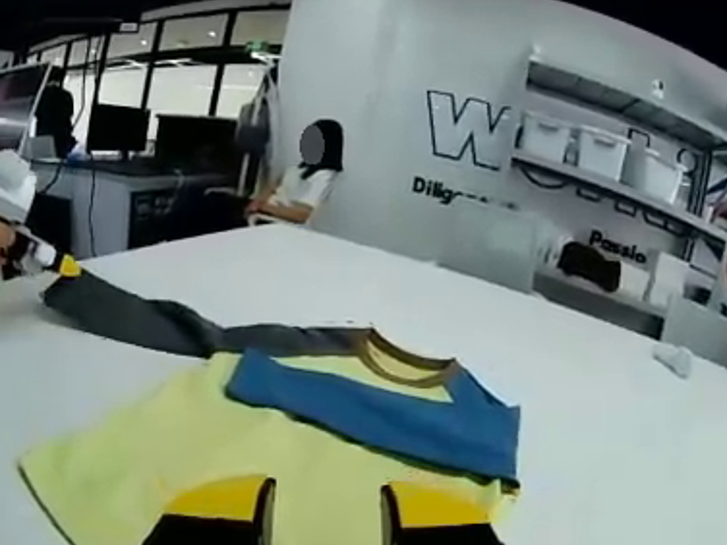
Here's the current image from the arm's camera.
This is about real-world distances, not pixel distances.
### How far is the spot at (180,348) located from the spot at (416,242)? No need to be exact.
8 feet.

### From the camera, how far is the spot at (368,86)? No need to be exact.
8 feet.

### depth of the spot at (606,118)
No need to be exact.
7 feet.

